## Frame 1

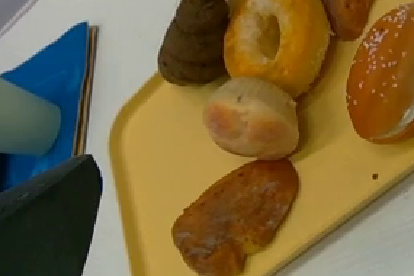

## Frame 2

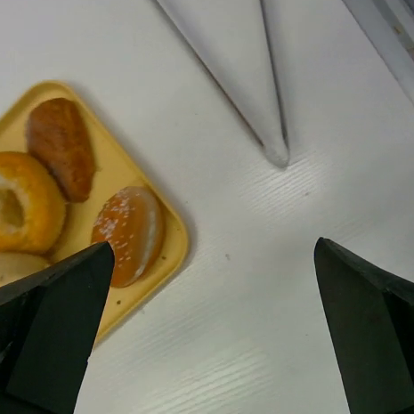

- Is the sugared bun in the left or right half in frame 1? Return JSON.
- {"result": "right"}
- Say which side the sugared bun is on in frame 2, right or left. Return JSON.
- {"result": "left"}
